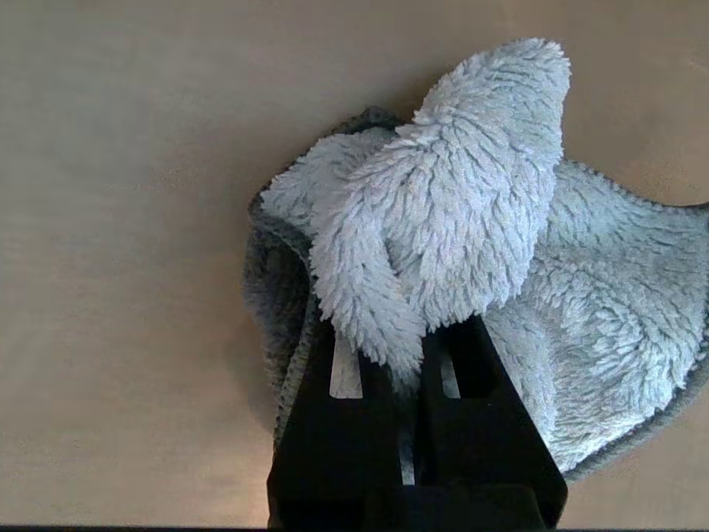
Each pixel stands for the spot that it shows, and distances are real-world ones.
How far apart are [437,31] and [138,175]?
108 millimetres

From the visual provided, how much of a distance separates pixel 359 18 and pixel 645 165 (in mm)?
121

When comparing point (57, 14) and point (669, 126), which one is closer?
point (57, 14)

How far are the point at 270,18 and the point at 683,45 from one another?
0.150 meters

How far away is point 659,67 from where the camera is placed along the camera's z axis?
0.186 meters

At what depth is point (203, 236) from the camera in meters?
0.163

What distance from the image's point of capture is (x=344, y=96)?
166 mm

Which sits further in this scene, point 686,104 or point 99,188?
point 686,104

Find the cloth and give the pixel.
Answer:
[467, 218]

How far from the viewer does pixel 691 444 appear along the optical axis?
21.5 cm

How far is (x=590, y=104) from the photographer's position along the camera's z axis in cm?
18.4

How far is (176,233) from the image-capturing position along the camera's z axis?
0.527 ft

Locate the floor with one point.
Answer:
(47, 256)

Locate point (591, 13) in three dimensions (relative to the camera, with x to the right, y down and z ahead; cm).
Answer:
(8.3, -8.9, 17.7)

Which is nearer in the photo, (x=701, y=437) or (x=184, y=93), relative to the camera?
(x=184, y=93)

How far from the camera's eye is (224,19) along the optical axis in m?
0.152

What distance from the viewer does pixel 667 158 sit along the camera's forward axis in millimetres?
193

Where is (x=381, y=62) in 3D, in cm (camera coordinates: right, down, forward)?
(0.9, -6.7, 16.6)
